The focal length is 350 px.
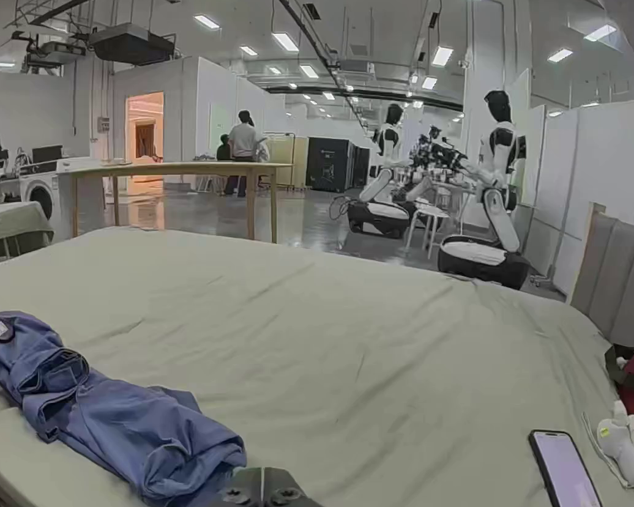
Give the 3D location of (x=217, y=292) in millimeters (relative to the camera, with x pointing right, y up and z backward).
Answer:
(-233, -89, -790)

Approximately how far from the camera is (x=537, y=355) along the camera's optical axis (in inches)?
25.88

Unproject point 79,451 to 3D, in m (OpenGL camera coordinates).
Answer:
(-0.263, -0.212, -0.277)

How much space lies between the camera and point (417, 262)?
10.496 ft

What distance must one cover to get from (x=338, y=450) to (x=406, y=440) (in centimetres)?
9.5

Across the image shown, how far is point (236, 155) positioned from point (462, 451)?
246.39 inches

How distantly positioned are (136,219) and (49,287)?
4.09 m

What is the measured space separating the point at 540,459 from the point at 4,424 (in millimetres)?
725

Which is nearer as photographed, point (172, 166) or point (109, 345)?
point (109, 345)

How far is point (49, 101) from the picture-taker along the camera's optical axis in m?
5.84

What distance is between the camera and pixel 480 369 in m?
0.58

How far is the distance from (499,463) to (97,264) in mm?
1112

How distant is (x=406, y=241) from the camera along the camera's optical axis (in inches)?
155.23

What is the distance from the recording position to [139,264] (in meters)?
0.96

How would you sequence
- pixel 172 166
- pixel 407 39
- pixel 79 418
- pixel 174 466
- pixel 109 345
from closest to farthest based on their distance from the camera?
1. pixel 174 466
2. pixel 79 418
3. pixel 109 345
4. pixel 172 166
5. pixel 407 39

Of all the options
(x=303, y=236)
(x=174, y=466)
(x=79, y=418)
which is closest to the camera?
(x=174, y=466)

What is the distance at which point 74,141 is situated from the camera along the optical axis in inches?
261.16

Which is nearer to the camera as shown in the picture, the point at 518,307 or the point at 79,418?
the point at 79,418

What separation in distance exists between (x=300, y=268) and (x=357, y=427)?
2.236 feet

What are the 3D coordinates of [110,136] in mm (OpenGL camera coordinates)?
(-4727, 3043, -7095)

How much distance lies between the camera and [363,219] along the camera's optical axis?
399.2 centimetres

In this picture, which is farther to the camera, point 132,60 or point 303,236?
point 132,60

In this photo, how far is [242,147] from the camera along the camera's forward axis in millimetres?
6016
